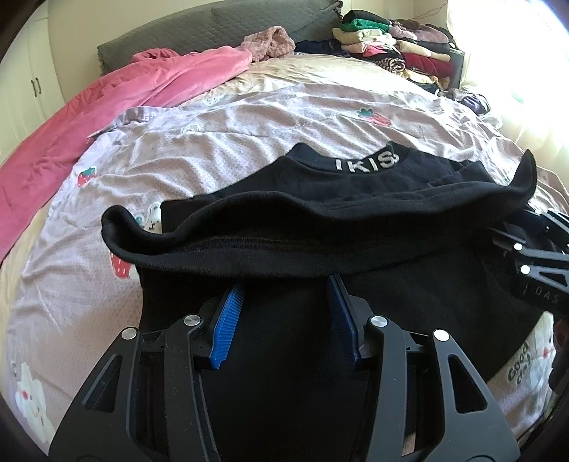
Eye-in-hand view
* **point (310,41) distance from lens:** 126.7 cm
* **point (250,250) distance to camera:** 11.5 cm
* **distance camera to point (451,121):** 35.2 cm
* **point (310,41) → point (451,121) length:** 153.8 cm
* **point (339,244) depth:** 12.8 cm
